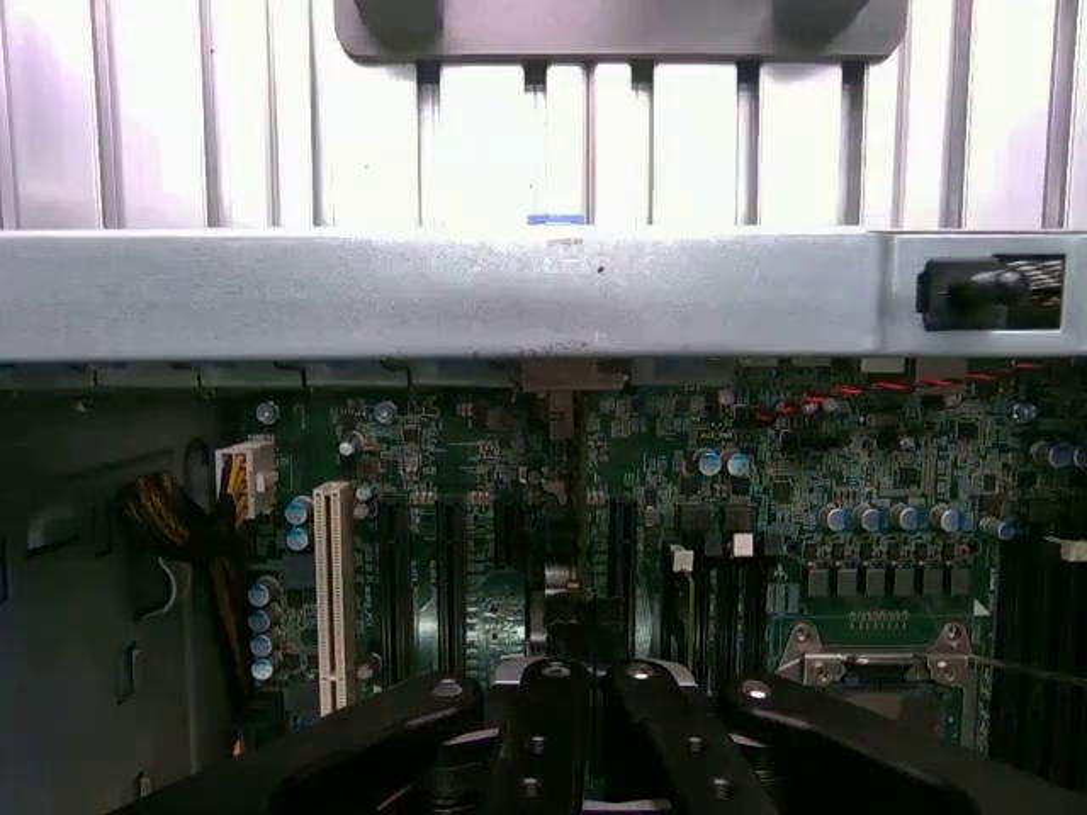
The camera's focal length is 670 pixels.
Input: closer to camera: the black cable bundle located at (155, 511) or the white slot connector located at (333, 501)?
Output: The black cable bundle.
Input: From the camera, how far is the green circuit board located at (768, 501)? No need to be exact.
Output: Roughly 24cm.
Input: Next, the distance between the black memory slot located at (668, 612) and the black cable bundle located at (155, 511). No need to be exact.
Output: Roughly 17cm.
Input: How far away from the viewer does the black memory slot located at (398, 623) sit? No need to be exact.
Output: Roughly 24cm.
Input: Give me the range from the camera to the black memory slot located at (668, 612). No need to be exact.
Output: Roughly 24cm.
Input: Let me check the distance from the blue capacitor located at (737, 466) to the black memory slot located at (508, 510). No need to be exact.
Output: Roughly 8cm.
